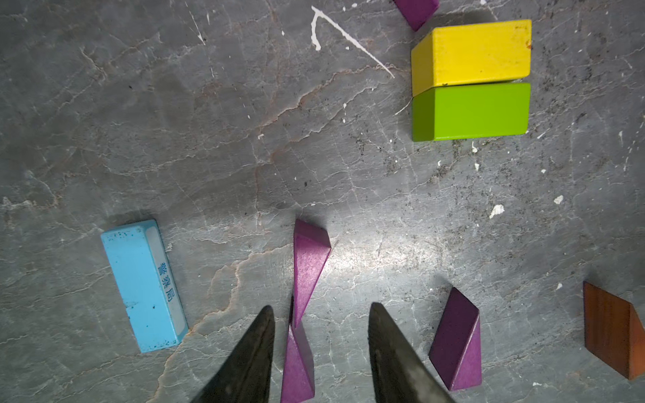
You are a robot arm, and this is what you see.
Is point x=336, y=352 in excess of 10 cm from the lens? yep
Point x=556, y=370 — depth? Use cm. 20.4 cm
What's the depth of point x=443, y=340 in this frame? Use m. 0.178 m
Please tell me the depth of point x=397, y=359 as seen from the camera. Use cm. 6.8 cm
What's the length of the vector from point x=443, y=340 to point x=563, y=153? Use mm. 164 mm
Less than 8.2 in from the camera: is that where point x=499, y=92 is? yep
